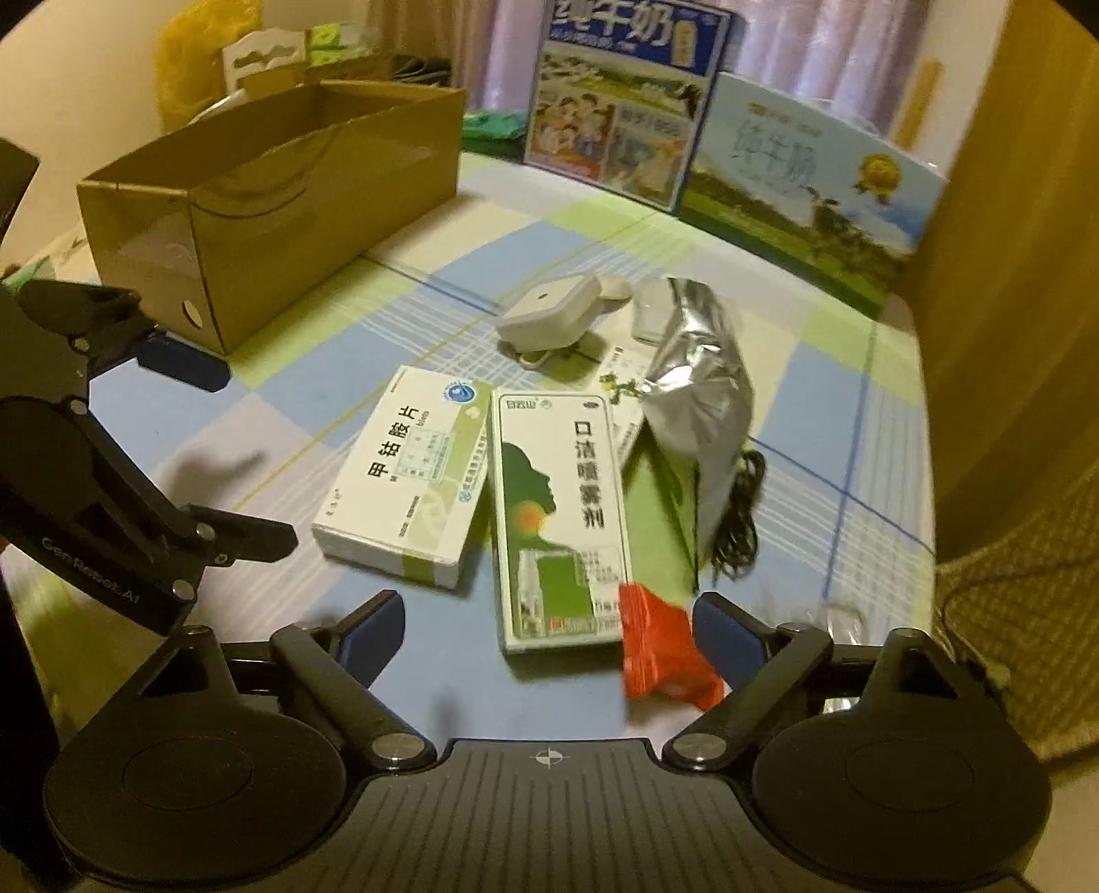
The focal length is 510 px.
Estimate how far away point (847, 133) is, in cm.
37.4
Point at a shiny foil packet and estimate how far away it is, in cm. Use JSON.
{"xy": [696, 392], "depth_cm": 26.1}
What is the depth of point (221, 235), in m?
0.249
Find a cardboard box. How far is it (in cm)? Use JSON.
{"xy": [231, 215], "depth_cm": 24.7}
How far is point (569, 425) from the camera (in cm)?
22.7
